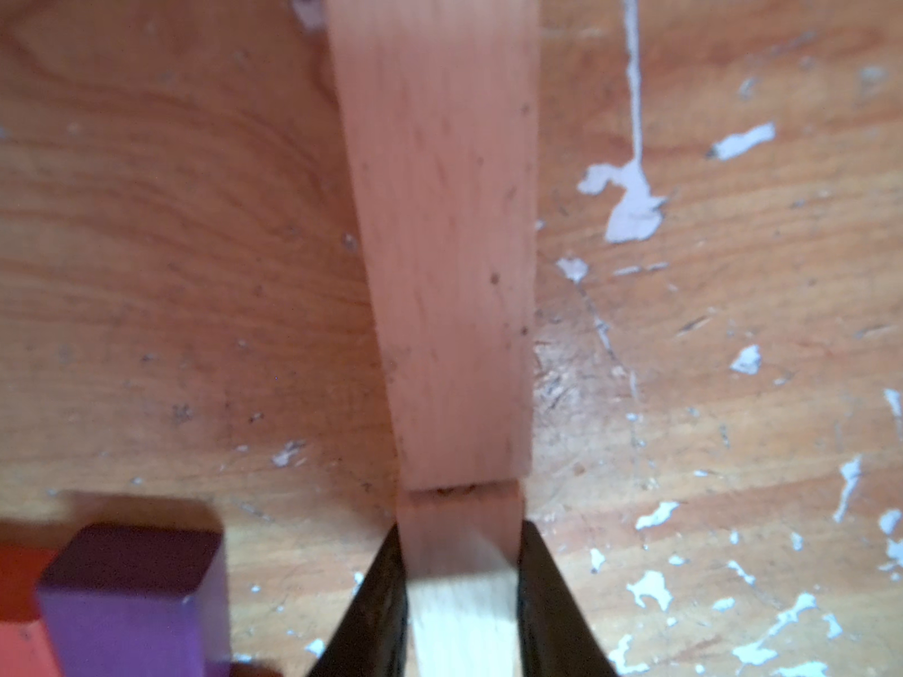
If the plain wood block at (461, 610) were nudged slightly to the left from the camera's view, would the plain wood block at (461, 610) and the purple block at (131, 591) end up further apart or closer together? closer together
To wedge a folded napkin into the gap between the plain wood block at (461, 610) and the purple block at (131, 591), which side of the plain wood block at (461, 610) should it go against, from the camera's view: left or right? left
